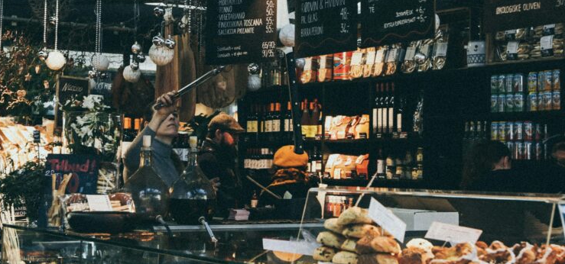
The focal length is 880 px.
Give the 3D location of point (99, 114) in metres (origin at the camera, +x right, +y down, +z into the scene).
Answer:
(-1.21, -0.11, 5.90)

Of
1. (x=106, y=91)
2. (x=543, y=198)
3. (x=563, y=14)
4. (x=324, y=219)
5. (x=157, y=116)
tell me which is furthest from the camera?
(x=106, y=91)

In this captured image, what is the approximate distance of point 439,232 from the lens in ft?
8.04

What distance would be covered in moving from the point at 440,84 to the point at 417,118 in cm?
36

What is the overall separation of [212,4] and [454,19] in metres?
2.43

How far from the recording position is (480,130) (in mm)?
7175

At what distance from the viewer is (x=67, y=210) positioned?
3.58 m

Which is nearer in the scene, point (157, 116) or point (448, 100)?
point (157, 116)

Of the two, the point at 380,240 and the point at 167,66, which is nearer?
the point at 380,240

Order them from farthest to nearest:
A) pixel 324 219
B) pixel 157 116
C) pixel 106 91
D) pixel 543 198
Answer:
pixel 106 91, pixel 157 116, pixel 324 219, pixel 543 198

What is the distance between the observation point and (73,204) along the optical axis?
3549 mm

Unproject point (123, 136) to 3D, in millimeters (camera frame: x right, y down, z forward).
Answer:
(-1332, 35, 7483)

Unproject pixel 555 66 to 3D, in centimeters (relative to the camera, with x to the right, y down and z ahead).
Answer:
(206, -50, 649)

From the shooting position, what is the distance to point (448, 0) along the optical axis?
6.95 metres

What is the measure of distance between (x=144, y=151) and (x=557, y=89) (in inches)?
148

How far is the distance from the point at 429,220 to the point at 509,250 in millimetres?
786

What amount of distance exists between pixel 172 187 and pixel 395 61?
15.0 feet

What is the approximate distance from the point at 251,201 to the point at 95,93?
3.06m

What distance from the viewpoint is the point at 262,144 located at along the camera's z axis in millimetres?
9585

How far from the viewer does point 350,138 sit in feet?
27.3

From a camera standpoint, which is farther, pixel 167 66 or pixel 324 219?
pixel 167 66

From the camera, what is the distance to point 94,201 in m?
3.55

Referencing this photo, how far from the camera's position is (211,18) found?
5962mm
